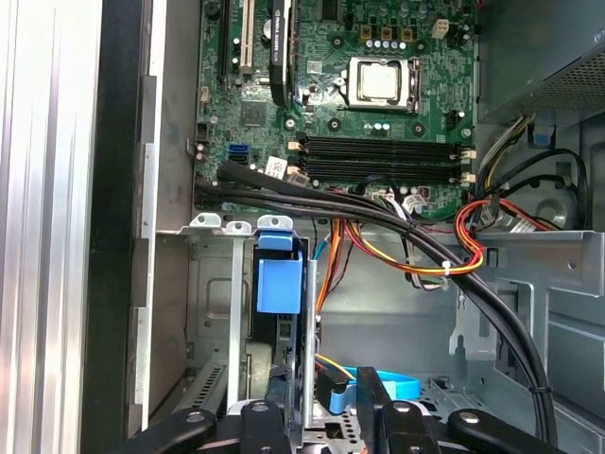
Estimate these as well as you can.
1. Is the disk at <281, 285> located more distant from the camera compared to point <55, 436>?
No.
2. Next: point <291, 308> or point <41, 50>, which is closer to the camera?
Point <291, 308>.
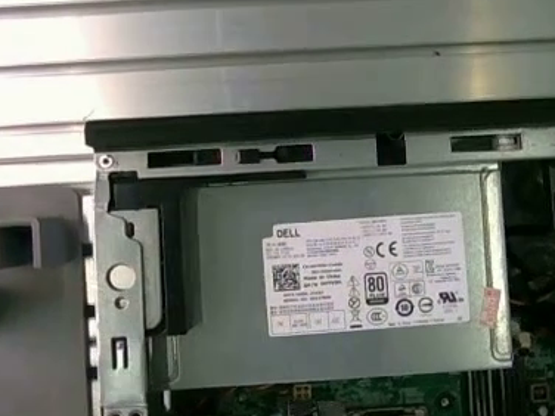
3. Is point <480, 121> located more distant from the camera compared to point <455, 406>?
No.
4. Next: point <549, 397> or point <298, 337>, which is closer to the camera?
Point <298, 337>.
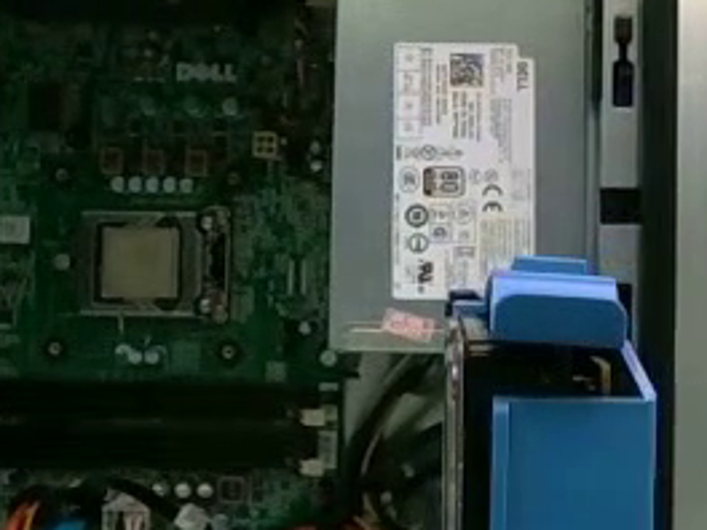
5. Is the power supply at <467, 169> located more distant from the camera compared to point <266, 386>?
No.
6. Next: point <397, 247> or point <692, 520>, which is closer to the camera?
Point <397, 247>.
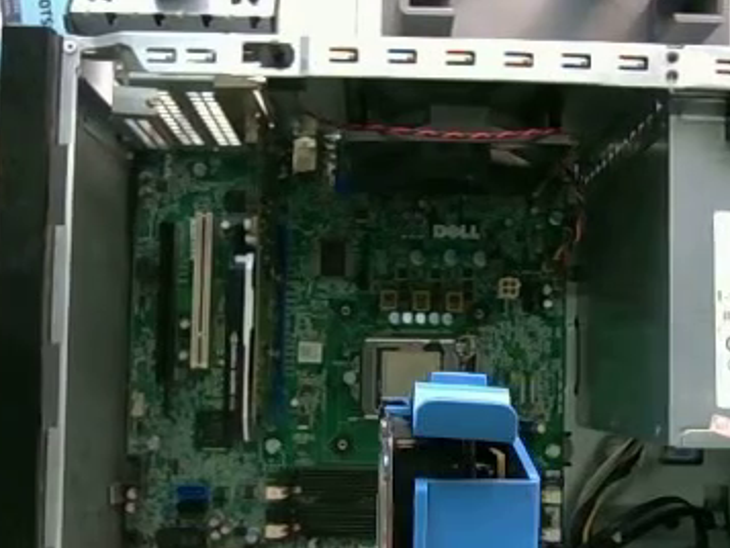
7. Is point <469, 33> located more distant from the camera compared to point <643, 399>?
Yes.
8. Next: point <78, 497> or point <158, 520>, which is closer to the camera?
Point <78, 497>.
